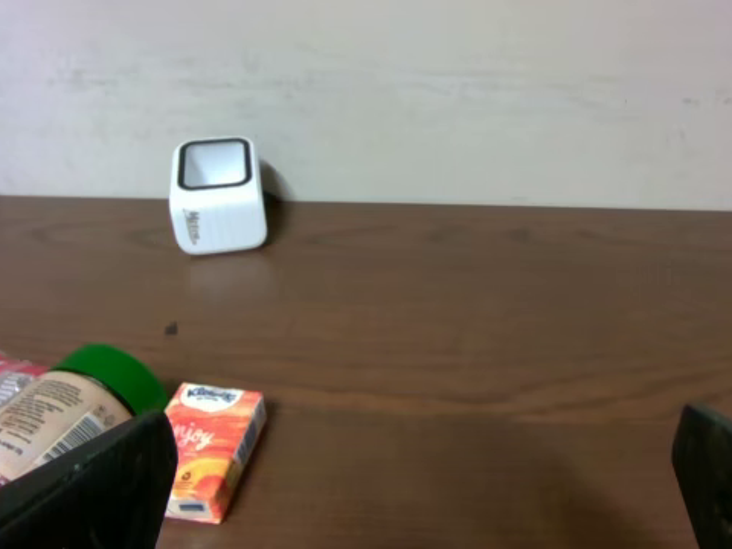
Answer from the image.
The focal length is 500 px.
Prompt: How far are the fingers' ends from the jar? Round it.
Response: 23cm

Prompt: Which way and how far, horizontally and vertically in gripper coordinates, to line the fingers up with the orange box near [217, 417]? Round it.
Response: 11cm to the left, then 12cm down

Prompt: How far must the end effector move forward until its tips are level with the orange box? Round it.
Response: 15cm

